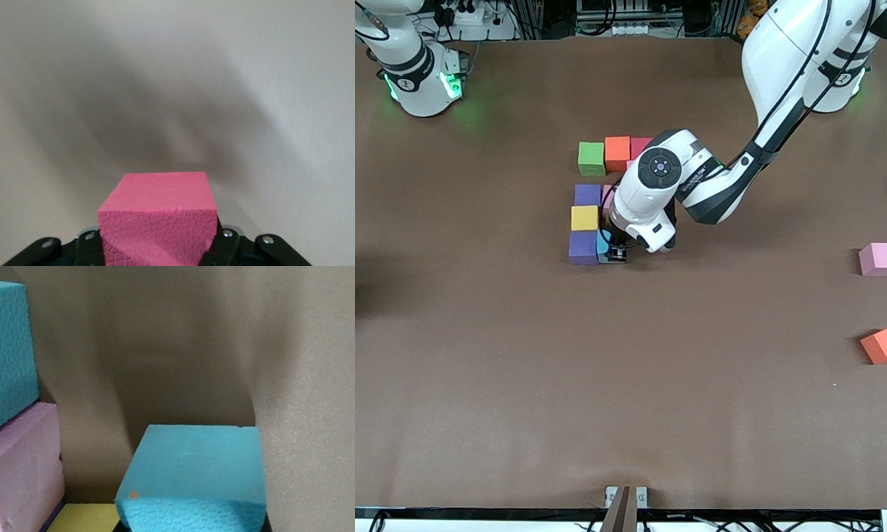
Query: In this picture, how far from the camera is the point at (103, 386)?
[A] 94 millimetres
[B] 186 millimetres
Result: [B] 186 millimetres
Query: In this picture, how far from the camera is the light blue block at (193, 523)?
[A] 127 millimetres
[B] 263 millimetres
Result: [A] 127 millimetres
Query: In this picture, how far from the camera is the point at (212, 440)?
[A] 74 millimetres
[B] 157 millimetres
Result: [B] 157 millimetres
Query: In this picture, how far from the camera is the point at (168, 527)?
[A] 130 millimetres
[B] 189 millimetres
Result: [A] 130 millimetres
